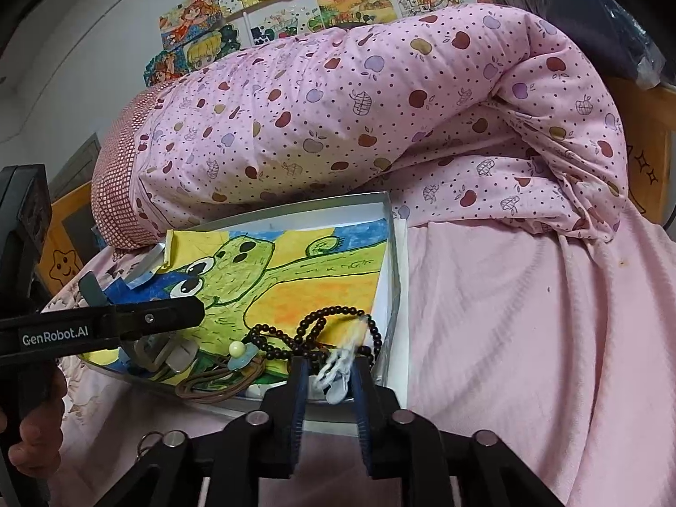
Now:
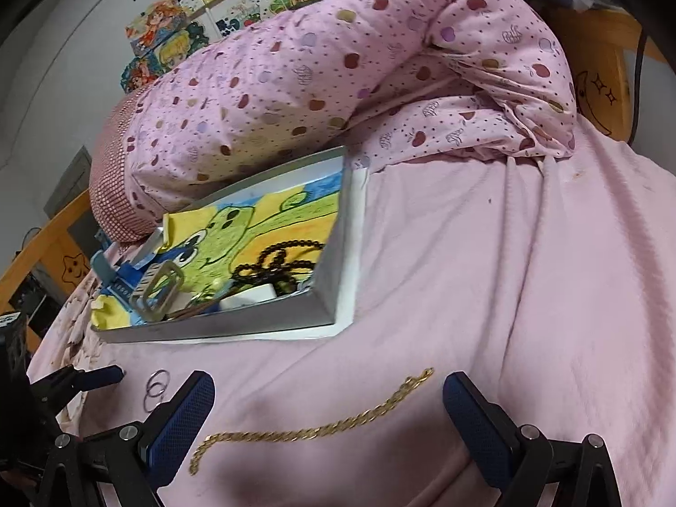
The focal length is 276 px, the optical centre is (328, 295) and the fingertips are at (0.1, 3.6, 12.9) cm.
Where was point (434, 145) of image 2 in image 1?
[487, 209]
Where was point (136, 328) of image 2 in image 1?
[126, 375]
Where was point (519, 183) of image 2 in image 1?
[578, 274]
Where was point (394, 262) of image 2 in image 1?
[450, 358]
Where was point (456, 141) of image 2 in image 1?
[512, 210]
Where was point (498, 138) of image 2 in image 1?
[555, 215]
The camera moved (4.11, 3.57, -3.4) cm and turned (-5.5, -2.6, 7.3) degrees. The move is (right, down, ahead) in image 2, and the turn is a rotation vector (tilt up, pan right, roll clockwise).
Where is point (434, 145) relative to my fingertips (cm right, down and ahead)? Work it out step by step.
In image 1: (487, 209)
Lens distortion: too large to triangulate
Estimated depth: about 25.2 cm
Right of the camera: about 11.6 cm
Down from the camera: about -16.4 cm
Offset = (right, down, depth) - fingertips = (11.6, -16.4, 25.2) - (0.1, 3.6, 12.9) = (11.5, -20.0, 12.3) cm
Between the fingers? no
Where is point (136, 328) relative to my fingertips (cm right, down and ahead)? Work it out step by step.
In image 1: (126, 375)
Lens distortion: too large to triangulate
Estimated depth: about 22.0 cm
Right of the camera: about -18.8 cm
Down from the camera: about 3.3 cm
Offset = (right, down, depth) - fingertips = (-18.8, 3.3, 22.0) - (0.1, 3.6, 12.9) = (-18.9, -0.3, 9.1) cm
Between the fingers? no
